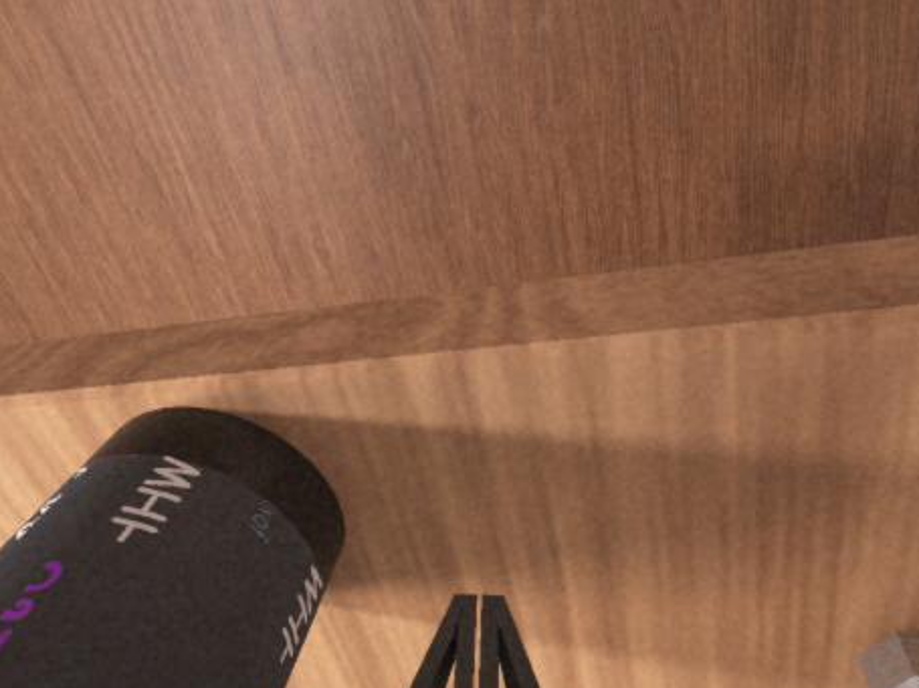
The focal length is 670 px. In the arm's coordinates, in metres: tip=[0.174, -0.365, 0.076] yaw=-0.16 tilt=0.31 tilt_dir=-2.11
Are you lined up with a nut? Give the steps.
Nut: at (917, 668)
Where the gripper would land: (497, 503)
Offset right in the image ≈ 0.086 m
Offset up in the image ≈ -0.022 m
Image right, in the arm's axes = (cos(yaw), sin(yaw)) = (cos(-0.16), sin(-0.16)) = (0.987, -0.159)
Image up, in the arm's axes = (-sin(yaw), cos(yaw)) = (0.159, 0.987)
Move = offset right · image right + offset up · image up = 0.086 · (0.987, -0.159) + (-0.022) · (0.159, 0.987) = (0.081, -0.035) m
New position = tip + move = (0.174, -0.365) + (0.081, -0.035) = (0.255, -0.400) m
Length of the move = √(0.081² + (-0.035)²) = 0.088 m
Lined up (within 0.02 m)? 0.088 ≥ 0.02, so no
